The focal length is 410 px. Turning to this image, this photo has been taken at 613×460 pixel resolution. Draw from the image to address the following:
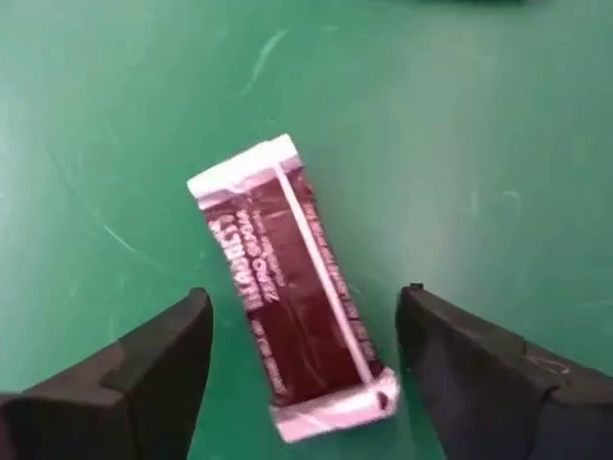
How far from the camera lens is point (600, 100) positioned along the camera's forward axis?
0.121 metres

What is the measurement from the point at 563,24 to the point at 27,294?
17.9cm

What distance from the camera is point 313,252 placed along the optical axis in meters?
0.104

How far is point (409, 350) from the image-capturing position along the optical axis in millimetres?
102

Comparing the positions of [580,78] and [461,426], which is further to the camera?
[580,78]

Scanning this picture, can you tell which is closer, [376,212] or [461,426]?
[461,426]

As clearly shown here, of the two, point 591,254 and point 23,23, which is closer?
point 591,254

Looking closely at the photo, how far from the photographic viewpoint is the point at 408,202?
0.118 metres

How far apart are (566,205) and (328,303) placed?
6.9cm

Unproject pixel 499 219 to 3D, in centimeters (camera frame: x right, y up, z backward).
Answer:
(5.2, 0.3, -11.6)

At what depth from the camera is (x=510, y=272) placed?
0.369 feet

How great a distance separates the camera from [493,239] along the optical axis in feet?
0.376

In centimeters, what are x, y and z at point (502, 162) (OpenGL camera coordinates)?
(5.4, 1.8, -11.9)

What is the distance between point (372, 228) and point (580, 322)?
56mm

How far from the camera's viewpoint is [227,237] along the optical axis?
0.108 m

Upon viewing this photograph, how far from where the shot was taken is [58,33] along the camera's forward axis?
140mm

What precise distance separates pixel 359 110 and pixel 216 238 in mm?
57
